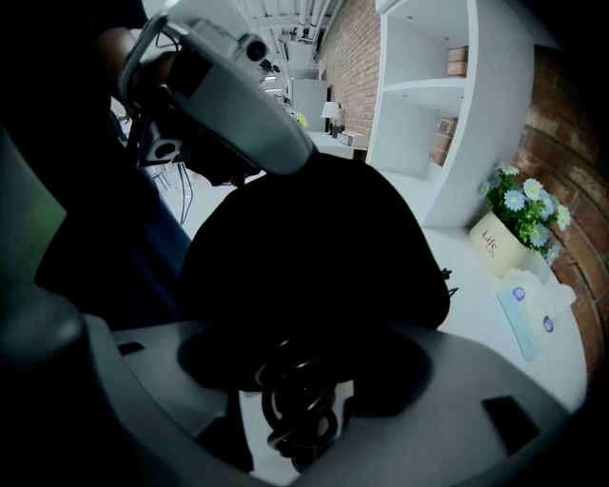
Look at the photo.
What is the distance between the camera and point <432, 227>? 9 in
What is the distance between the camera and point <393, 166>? 16 in
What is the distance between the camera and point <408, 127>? 12 in
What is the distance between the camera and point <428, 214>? 8 in
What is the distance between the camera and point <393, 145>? 14 in
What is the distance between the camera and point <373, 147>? 14 in
